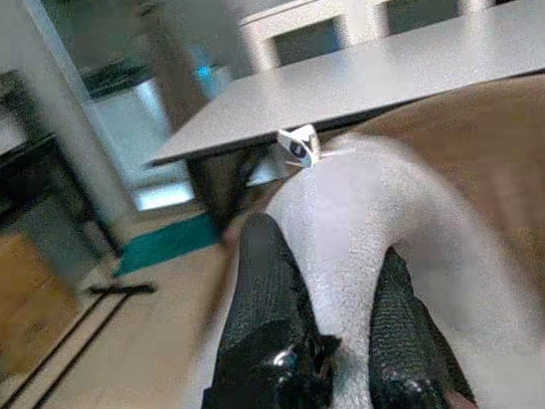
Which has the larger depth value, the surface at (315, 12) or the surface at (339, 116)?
It's the surface at (315, 12).
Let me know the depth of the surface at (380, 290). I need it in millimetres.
I'd say 66 millimeters.
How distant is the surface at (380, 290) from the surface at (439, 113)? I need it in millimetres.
Somewhere around 524 millimeters.
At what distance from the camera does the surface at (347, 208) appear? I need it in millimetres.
It's 76 millimeters away.
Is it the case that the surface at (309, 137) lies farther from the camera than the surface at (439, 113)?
no
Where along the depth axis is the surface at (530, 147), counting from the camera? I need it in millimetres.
Its depth is about 478 millimeters.
